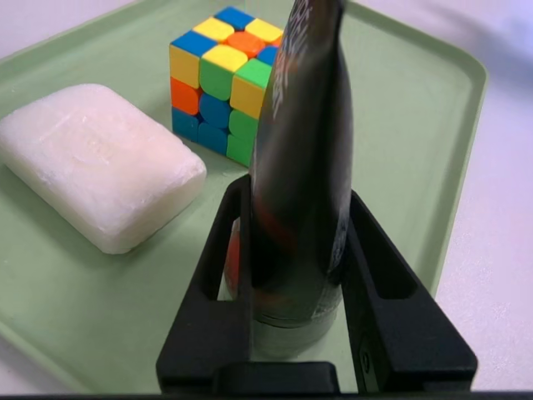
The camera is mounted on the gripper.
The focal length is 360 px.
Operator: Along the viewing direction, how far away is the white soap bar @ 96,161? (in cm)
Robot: 15.4 centimeters
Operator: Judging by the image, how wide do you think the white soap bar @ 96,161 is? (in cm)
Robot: 8.5 centimeters
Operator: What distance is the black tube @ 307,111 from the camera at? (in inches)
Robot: 3.0 inches
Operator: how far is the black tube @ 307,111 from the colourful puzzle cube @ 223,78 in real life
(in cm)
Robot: 10.4 centimeters
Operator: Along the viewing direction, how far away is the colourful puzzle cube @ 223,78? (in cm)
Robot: 16.9 centimeters
